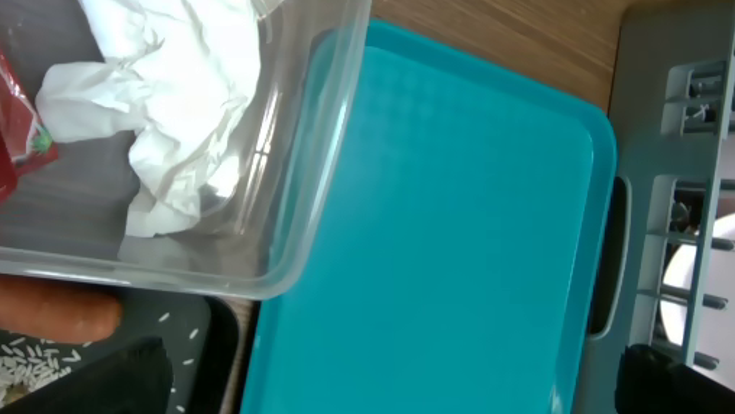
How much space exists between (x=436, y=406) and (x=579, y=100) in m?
0.285

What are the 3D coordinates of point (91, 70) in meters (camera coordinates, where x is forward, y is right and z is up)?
(0.242, -0.139, 0.069)

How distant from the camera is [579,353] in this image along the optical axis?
428 millimetres

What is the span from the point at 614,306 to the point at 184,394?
0.355 m

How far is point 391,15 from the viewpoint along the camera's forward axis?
33.4 cm

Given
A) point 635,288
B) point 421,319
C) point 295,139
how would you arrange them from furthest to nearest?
point 635,288
point 421,319
point 295,139

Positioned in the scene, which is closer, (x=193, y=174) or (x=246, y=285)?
(x=246, y=285)

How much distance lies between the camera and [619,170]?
16.66 inches

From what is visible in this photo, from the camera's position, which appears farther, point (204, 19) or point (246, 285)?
point (204, 19)

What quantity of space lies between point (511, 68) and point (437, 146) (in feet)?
0.327

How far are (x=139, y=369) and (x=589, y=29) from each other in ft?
1.501

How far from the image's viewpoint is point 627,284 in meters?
0.405

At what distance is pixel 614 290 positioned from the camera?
41.4 cm

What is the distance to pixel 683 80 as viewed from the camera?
1.261 feet

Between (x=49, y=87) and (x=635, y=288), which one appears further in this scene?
(x=635, y=288)

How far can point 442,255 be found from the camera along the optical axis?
14.57 inches

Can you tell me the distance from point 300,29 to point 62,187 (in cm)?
16.4

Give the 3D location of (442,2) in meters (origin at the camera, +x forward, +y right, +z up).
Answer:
(0.351, 0.057, 0.156)

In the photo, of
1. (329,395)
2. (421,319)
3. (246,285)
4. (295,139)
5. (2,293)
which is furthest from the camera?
(421,319)

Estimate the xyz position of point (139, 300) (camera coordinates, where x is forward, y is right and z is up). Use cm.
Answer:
(28.0, -13.2, -5.4)

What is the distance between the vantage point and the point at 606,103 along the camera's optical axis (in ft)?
1.442

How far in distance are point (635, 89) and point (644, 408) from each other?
0.416m

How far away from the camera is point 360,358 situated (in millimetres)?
347
